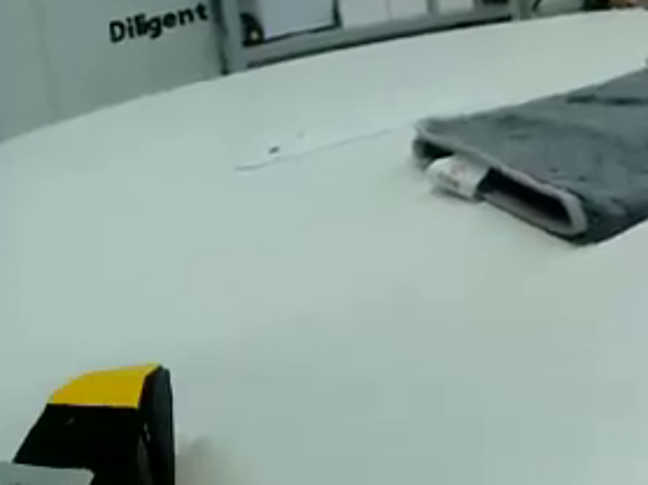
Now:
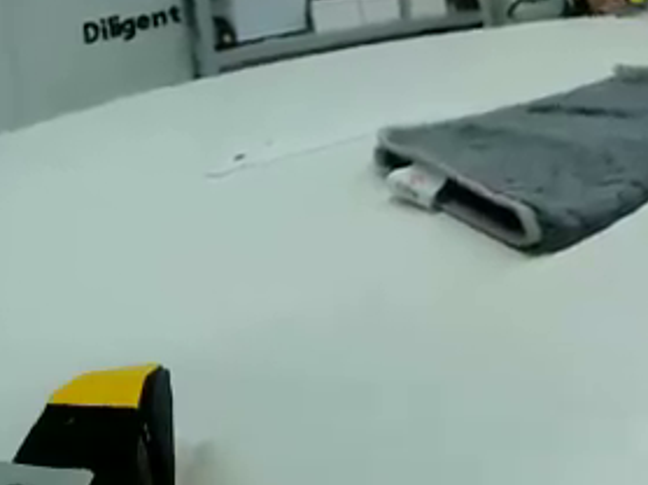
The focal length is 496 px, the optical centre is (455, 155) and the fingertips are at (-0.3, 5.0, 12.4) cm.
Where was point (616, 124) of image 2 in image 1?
out of view
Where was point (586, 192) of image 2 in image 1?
[631, 180]
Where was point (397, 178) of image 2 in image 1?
[438, 169]
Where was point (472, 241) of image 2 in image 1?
[514, 231]
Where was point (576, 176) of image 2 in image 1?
[621, 164]
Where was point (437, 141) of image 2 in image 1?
[474, 131]
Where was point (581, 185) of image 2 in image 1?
[626, 173]
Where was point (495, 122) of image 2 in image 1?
[534, 112]
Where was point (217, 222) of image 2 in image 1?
[251, 216]
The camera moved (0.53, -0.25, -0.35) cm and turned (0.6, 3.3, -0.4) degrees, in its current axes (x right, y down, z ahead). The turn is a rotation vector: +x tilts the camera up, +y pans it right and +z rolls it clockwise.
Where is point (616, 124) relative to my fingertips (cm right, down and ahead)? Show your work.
Same point in image 1: out of view, so can't triangulate
Depth by eye ≈ 33.8 cm
Right of the camera ≈ 11.5 cm
Down from the camera ≈ -2.2 cm
Offset = (right, down, depth) - fingertips = (11.5, -2.2, 33.8) - (-0.3, 5.0, 12.4) = (11.8, -7.2, 21.4) cm
Is that point where the fingertips would close? no
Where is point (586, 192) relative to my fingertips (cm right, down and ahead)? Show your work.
Same point in image 1: (631, 180)
Lens distortion: small
Corrected for the turn = (631, 180) rotated by (-0.6, -3.3, 0.4) degrees = (599, 186)
Parallax in x = 599 - 586 = 13 px
Pixels from centre = 599 - 455 = 144 px
Depth = (focal length · move right - pixels from centre · move ahead) / parallax = (496 · 0.53 - 144 · (-0.35)) / 13 = (262.88 - (-50.4)) / 13 = 313.28 / 13 = 24.1 cm
Right of the camera ≈ 6.6 cm
Down from the camera ≈ 1.8 cm
Offset = (right, down, depth) - fingertips = (6.6, 1.8, 24.1) - (-0.3, 5.0, 12.4) = (6.9, -3.2, 11.7) cm
Is that point where the fingertips would close? no
